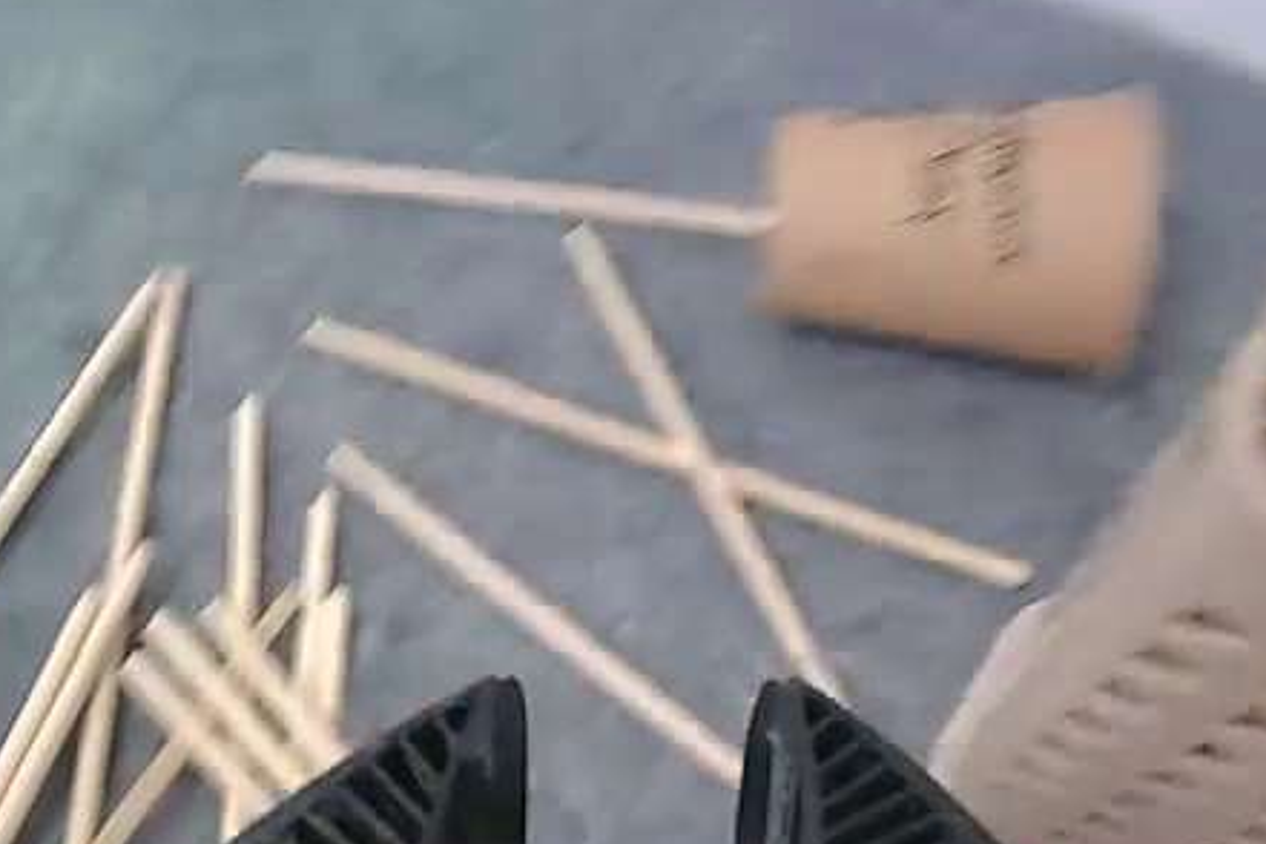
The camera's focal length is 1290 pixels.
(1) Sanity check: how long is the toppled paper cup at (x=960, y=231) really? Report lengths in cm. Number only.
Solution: 9.0
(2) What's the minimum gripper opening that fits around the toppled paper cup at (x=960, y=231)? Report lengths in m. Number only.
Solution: 0.059
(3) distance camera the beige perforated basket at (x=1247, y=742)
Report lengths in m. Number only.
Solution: 0.190
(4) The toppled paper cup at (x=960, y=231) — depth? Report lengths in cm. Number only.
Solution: 31.0
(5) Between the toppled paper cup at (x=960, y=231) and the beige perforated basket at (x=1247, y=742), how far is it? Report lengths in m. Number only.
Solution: 0.155
